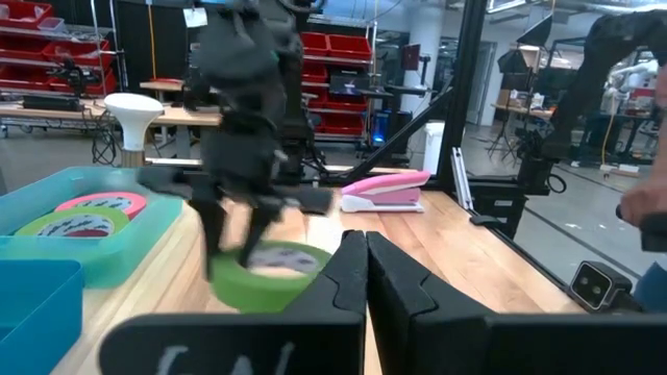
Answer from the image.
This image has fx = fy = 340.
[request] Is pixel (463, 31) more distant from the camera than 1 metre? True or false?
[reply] false
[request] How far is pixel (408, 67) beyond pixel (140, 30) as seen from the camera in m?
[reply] 0.56
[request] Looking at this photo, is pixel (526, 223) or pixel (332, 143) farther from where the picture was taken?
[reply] pixel (332, 143)
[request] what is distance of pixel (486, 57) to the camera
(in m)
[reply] 4.17
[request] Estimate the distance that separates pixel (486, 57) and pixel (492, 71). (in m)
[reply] 0.19
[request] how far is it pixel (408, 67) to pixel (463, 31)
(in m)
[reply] 3.42
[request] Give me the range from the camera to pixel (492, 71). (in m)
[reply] 4.16
